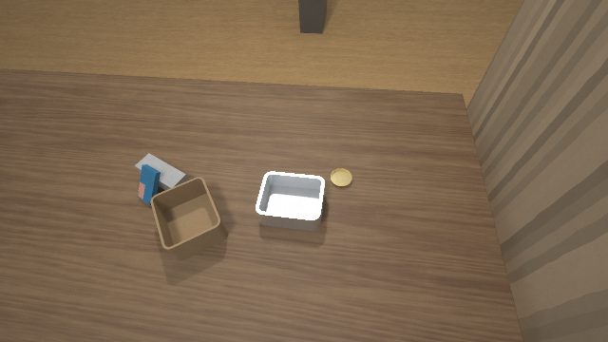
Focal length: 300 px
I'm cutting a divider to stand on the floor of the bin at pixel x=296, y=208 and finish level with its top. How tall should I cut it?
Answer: 5 cm
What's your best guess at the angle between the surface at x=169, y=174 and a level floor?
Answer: 0 deg
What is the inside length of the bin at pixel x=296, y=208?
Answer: 13 cm
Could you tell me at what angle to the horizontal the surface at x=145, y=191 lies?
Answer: 50 deg
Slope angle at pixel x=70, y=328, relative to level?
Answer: 0 deg
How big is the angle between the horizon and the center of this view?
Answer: 54 deg
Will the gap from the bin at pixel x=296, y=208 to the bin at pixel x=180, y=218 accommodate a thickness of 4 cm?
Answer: Yes
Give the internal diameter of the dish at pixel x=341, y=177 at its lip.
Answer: 5 cm
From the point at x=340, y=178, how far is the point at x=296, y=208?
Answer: 14 cm
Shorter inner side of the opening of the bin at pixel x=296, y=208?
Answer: 10 cm
